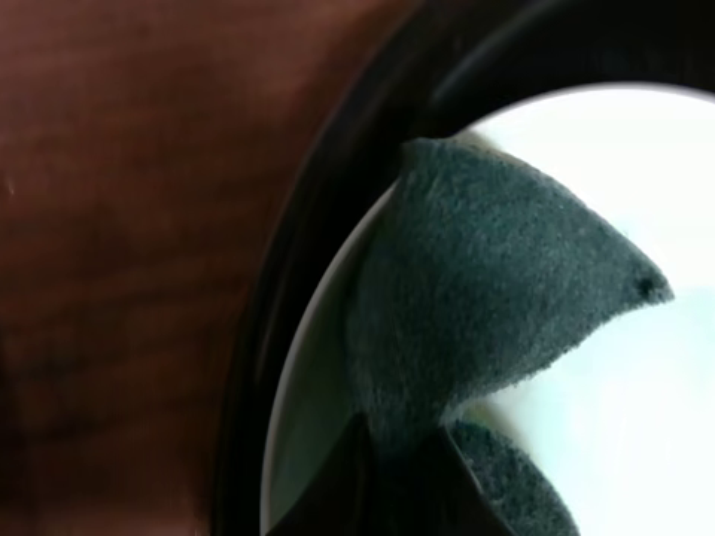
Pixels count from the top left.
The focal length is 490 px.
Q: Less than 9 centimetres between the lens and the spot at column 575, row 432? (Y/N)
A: N
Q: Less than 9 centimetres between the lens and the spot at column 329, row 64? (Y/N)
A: N
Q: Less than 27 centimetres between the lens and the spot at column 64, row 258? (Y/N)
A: Y
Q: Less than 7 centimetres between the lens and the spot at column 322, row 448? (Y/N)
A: N
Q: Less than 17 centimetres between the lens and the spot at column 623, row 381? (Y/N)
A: Y
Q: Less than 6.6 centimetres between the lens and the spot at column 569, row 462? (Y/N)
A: N
